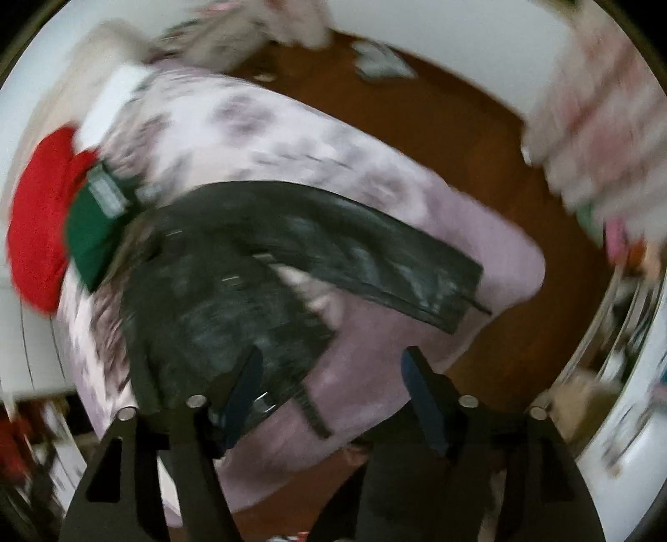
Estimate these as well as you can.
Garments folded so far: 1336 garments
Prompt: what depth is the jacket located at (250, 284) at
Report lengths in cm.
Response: 45.6 cm

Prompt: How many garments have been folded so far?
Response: 1336 garments

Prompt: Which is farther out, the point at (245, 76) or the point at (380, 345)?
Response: the point at (245, 76)

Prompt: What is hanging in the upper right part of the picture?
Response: It is a pink and white patterned curtain.

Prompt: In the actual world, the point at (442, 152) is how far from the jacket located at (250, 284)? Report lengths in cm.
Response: 84.1 cm

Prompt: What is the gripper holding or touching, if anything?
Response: Nothing that can be seen

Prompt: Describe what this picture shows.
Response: A wide-angle view of a bedroom shows a black leather-look jacket spread on a bed with floral and pinkish-purple bedding, with dark gripper fingers in the foreground.

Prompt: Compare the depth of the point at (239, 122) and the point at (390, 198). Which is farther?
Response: the point at (239, 122)

